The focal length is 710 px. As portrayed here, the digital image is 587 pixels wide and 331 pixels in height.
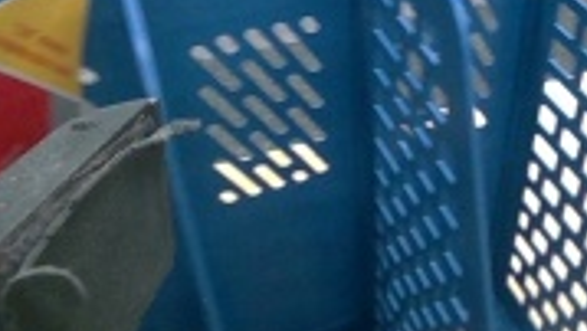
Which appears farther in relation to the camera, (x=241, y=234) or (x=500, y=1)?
(x=241, y=234)

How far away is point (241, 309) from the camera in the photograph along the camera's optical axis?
0.378 m

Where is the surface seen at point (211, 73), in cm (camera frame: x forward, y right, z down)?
(27.5, -3.0, -3.5)

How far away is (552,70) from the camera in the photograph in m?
0.297

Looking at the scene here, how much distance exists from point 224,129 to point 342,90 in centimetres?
5.1

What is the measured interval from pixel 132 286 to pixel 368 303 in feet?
1.036

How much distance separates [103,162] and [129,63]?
0.599ft

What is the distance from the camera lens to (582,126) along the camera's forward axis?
293 mm

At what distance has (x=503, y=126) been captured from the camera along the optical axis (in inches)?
13.51

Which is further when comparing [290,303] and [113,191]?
[290,303]

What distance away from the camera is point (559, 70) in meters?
0.293

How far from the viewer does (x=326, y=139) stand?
315 mm

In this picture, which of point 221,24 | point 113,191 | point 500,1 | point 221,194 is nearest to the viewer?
point 113,191

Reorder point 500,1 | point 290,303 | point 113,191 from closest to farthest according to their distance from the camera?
point 113,191 < point 500,1 < point 290,303

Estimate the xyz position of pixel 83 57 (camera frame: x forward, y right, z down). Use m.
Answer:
(0.254, -0.070, -0.038)

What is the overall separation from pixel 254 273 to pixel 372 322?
0.271 feet

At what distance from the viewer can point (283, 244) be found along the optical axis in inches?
13.91

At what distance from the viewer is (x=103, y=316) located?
8.4 centimetres

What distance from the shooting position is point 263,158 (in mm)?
313

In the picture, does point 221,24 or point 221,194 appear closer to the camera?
point 221,24

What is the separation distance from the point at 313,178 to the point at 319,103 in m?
0.043

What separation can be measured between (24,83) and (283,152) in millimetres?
119

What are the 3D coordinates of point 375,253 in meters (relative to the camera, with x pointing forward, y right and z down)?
(0.351, 0.041, 0.043)
